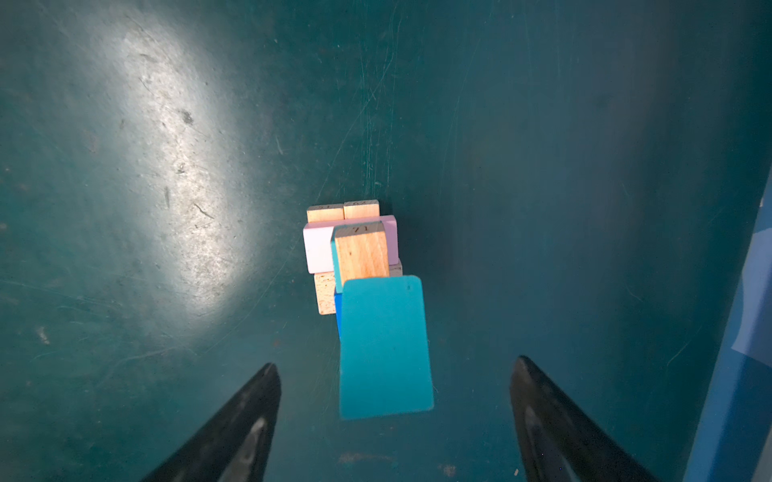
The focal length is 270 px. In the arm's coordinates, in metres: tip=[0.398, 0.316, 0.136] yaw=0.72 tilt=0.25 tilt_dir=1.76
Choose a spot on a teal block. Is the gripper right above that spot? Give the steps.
Teal block: pixel (387, 385)
Where the gripper would land: (381, 355)
Offset right in the picture ~ 0.001 m
Offset up in the picture ~ -0.009 m
Picture right, in the arm's axes = (cos(yaw), sin(yaw)) = (cos(0.72), sin(0.72)) = (0.752, 0.659)
Picture up, in the arm's axes = (-sin(yaw), cos(yaw)) = (-0.659, 0.752)
Move = offset right * picture right + offset up * picture up = 0.001 * (0.752, 0.659) + (-0.009) * (-0.659, 0.752) = (0.007, -0.006) m
Target = tip + move = (0.398, 0.316) + (0.007, -0.006) = (0.405, 0.310) m
Distance to move = sqrt(0.007**2 + (-0.006)**2) = 0.009 m
Lined up (within 0.02 m)? 0.009 < 0.02, so yes
